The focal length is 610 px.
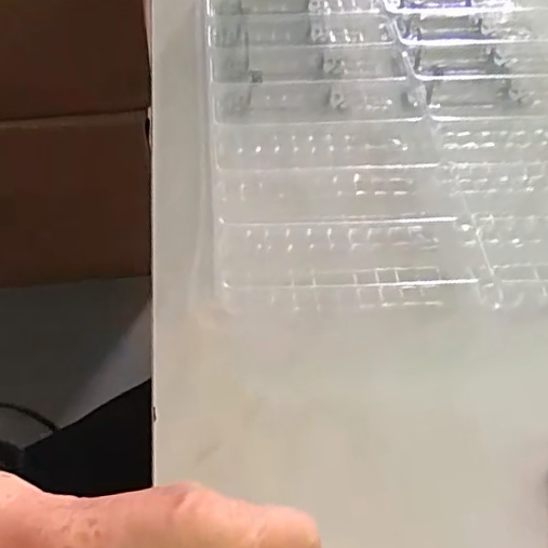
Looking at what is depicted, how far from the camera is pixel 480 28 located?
59.5cm

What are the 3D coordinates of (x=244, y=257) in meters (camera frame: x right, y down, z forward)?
(-0.021, -0.011, 0.420)

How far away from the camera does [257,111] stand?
1.726ft

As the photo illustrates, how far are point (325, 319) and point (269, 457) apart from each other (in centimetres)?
9.8

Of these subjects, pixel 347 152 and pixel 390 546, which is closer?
pixel 390 546

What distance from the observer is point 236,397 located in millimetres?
364

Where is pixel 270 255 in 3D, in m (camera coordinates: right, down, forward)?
(-0.004, -0.012, 0.424)

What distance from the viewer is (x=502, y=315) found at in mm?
404

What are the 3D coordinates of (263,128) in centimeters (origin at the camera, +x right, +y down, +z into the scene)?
(-1.0, -11.4, 48.4)

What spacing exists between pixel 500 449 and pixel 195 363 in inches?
7.19

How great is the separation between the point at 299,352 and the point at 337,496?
0.294ft

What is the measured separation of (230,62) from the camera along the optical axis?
0.55 m

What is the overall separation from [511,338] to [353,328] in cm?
9.8

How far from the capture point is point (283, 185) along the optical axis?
0.47 metres

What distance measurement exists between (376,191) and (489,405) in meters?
0.18

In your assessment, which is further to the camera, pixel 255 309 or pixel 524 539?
pixel 255 309

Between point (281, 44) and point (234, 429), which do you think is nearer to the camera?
point (234, 429)

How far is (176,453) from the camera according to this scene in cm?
33.7

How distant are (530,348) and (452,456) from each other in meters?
0.09

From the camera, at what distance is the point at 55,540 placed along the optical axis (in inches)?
8.87

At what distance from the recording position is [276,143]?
0.49 metres

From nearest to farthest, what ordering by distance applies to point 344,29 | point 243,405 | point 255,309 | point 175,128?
1. point 243,405
2. point 255,309
3. point 175,128
4. point 344,29

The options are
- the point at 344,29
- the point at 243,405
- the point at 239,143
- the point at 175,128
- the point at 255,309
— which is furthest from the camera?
the point at 344,29
